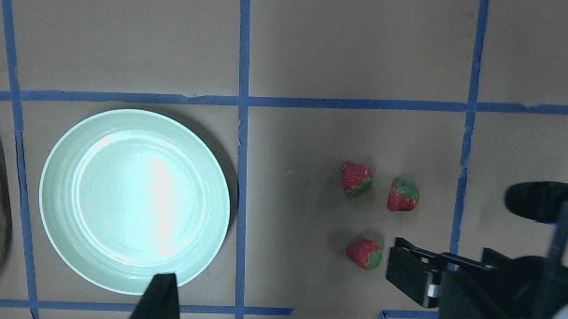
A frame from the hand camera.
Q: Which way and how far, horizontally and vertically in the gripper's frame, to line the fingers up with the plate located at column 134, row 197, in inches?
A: left 6.8 inches and down 1.8 inches
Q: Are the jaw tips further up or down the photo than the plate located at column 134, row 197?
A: down
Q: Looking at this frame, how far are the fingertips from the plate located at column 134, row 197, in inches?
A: ~13.9 inches
